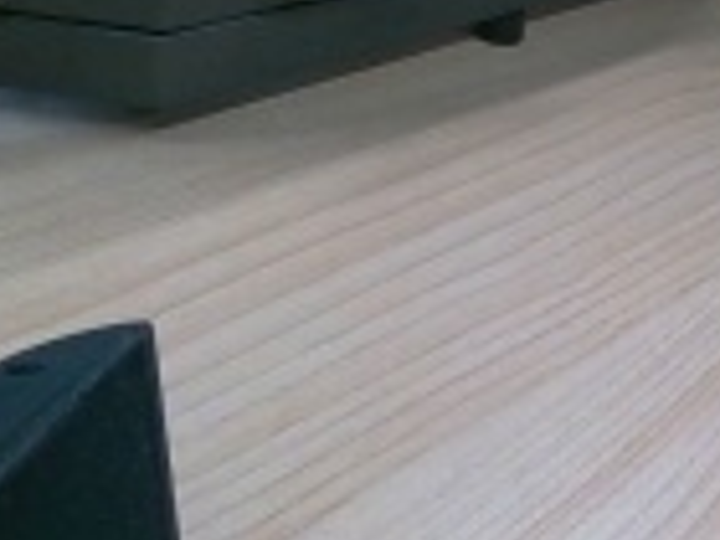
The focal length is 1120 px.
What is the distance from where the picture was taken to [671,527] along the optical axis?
218 mm

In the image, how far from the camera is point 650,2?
16.57 inches

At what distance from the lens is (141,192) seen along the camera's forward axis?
30.2 centimetres

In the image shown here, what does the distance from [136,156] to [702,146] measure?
0.549 ft

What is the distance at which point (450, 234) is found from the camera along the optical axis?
296 mm

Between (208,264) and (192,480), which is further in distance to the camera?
(208,264)

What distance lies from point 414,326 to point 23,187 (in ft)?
0.349

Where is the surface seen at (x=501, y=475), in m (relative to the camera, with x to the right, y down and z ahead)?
(0.029, 0.042, 0.227)

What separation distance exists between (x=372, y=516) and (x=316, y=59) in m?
0.155

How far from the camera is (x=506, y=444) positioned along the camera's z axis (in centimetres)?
23.5

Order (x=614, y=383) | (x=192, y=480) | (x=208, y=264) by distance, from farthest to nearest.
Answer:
(x=208, y=264)
(x=614, y=383)
(x=192, y=480)

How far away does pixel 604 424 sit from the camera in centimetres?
24.1

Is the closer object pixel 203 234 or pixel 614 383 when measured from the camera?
pixel 614 383

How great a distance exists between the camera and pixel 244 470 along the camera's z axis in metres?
0.225

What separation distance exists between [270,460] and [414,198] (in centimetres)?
10.4

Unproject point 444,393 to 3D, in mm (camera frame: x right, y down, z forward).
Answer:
(19, 27, 247)

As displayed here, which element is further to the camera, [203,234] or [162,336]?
[203,234]

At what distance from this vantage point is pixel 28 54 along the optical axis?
0.984ft

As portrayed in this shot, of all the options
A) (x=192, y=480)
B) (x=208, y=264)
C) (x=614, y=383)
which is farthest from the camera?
(x=208, y=264)

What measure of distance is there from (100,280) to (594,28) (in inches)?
8.37

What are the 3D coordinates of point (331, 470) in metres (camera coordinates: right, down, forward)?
(-0.005, 0.040, 0.226)

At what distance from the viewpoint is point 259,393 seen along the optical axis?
9.61 inches

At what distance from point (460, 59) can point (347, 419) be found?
0.568 ft
